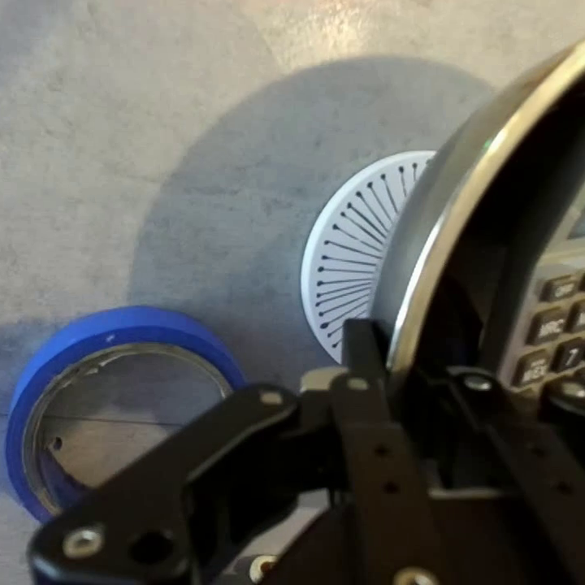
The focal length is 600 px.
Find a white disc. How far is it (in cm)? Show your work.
Position in the image: (348, 252)
Edge pixels: (313, 335), (387, 157)
Size in pixels = sqrt((387 - 313)^2 + (335 - 157)^2) = 193 px
Actual size: about 8.2 cm
Distance = focal length * actual size / size in pixels = 600 * 8.2 / 193 = 25.5 cm
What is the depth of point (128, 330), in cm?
22.0
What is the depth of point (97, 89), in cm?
21.5
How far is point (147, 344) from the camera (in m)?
0.223
